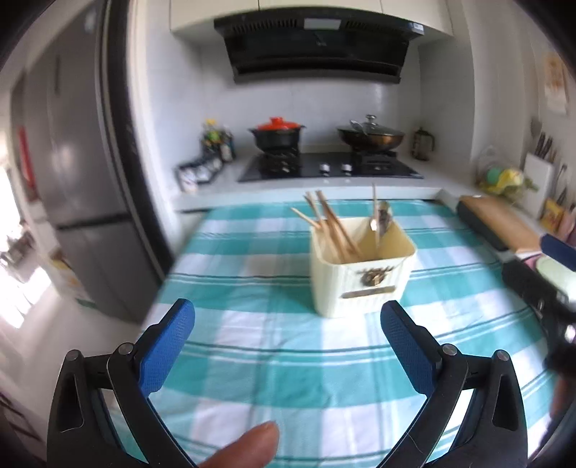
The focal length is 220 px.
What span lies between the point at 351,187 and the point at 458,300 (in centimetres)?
49.7

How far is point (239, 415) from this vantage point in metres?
0.23

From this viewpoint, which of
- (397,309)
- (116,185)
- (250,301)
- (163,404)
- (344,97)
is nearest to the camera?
(397,309)

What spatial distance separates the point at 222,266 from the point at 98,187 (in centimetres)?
69.4

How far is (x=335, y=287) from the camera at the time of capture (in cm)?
32.1

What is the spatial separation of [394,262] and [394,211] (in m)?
0.44

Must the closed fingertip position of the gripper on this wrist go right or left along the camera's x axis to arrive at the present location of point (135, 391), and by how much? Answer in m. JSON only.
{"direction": "left", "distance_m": 0.047}

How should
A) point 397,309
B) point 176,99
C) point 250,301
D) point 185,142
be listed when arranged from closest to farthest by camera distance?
point 397,309 < point 250,301 < point 176,99 < point 185,142

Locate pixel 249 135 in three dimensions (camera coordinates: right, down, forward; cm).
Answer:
(-20.6, -58.4, 115.2)

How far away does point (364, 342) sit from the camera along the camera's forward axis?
318 mm

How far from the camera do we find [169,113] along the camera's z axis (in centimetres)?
68.7

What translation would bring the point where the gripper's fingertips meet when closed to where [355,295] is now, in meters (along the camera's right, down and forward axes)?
(0.110, 0.056, 0.204)

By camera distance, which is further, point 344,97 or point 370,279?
point 344,97

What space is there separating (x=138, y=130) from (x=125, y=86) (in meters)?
0.17

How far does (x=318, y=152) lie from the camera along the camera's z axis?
1.14m

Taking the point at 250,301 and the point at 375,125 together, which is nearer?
the point at 250,301

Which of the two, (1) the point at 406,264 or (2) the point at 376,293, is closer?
(1) the point at 406,264

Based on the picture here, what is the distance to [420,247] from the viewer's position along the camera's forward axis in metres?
0.51

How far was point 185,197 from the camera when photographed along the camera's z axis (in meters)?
0.76

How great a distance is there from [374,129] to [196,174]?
30.05 inches

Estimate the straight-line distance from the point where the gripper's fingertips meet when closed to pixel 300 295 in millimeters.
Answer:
300

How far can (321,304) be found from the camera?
358mm

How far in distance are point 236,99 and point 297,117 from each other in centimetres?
35.8

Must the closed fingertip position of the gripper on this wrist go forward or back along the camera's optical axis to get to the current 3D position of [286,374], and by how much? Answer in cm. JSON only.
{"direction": "forward", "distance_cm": 15.6}

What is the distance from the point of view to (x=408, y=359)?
74mm

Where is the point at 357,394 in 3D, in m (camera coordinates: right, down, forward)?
(0.101, 0.220, 0.245)

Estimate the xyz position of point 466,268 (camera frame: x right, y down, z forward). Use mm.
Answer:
(447, 73, 416)
